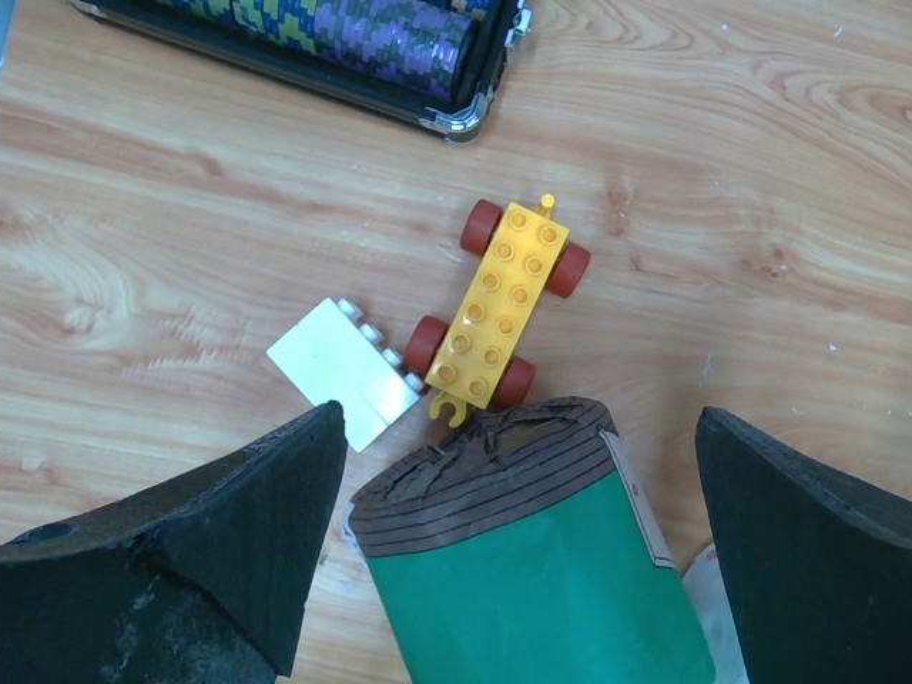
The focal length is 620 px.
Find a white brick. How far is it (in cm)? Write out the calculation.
Position in the image: (339, 374)
Edge pixels: (302, 319), (392, 422)
Span in pixels = √((392 - 302)² + (422 - 319)²) = 137 px
Physical span ≈ 6.3 cm
Distance from the camera = focal length × physical span / span in pixels = 620 × 6.3 / 137 = 28.5 cm
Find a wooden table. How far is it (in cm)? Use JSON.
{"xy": [838, 214], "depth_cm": 33.4}
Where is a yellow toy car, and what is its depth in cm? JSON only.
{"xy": [498, 302], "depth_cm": 29.3}
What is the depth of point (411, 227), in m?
0.318
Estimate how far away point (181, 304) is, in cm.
31.0
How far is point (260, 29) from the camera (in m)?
0.281
